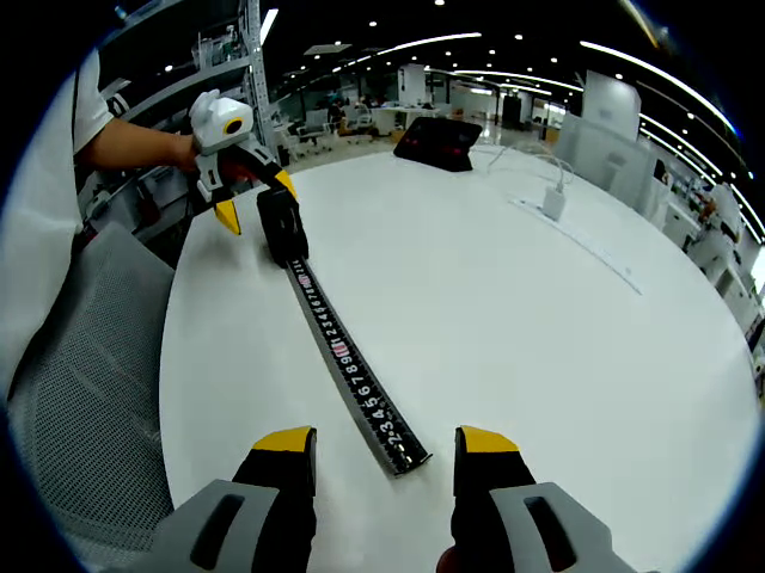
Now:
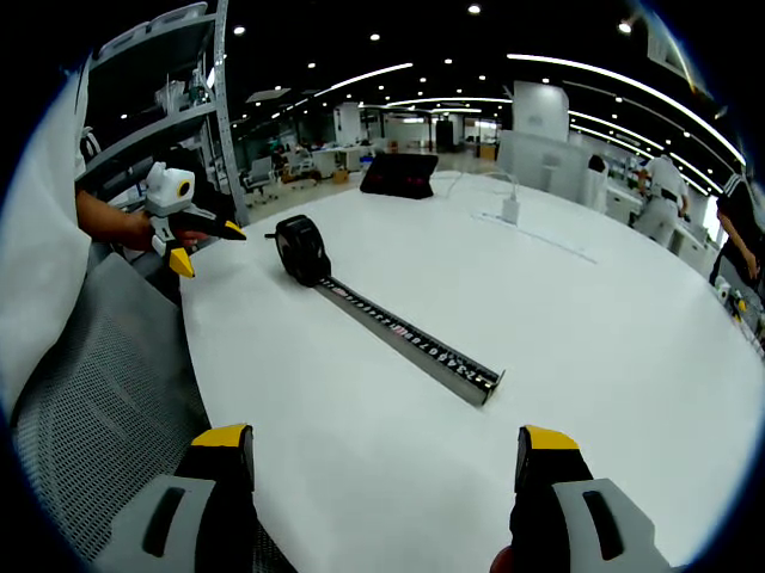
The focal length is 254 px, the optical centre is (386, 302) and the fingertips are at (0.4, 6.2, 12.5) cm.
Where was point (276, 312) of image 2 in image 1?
[244, 292]
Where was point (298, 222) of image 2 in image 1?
[280, 193]
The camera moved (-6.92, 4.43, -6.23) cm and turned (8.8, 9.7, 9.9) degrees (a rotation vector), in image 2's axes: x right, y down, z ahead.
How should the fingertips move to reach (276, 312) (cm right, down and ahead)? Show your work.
Match in image 1: (244, 292)
Lens distortion: too large to triangulate
Depth ≈ 28.6 cm
Right of the camera ≈ -13.2 cm
Down from the camera ≈ 1.2 cm
From the fingertips = (right, down, depth) - fingertips = (-13.2, 1.2, 28.6) - (0.4, 6.2, 12.5) = (-13.6, -5.0, 16.1) cm
Between the fingers? no
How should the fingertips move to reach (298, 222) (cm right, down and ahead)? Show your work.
Match in image 1: (280, 193)
Lens distortion: too large to triangulate
Depth ≈ 29.9 cm
Right of the camera ≈ -11.2 cm
Down from the camera ≈ -10.2 cm
From the fingertips = (right, down, depth) - fingertips = (-11.2, -10.2, 29.9) - (0.4, 6.2, 12.5) = (-11.6, -16.4, 17.4) cm
Between the fingers? no
